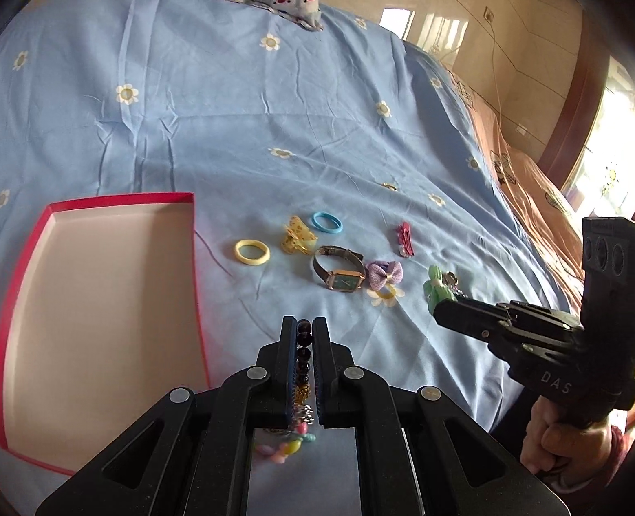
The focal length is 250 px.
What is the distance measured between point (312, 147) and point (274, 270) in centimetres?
31.4

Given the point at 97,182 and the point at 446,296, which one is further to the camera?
the point at 97,182

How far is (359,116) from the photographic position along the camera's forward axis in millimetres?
544

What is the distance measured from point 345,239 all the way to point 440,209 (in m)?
0.274

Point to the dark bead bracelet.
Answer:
(303, 351)

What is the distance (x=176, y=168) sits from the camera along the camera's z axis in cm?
31.8

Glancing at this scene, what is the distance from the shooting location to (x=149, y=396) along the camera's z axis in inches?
5.34

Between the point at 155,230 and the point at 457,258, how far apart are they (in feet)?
1.399

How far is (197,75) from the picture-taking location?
35.2cm

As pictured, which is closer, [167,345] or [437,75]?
[167,345]

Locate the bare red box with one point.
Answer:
[188,254]

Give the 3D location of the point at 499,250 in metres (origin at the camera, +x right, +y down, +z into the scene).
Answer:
(0.367, -0.015, 0.410)

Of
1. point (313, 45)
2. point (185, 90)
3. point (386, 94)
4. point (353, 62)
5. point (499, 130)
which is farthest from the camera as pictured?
point (499, 130)

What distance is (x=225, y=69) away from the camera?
37.9 centimetres

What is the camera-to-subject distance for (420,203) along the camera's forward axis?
418 millimetres

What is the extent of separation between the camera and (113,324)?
0.159 m

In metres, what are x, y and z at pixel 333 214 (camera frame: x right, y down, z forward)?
(0.023, -0.061, 0.348)

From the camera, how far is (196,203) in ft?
0.991

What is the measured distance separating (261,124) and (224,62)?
16.8cm
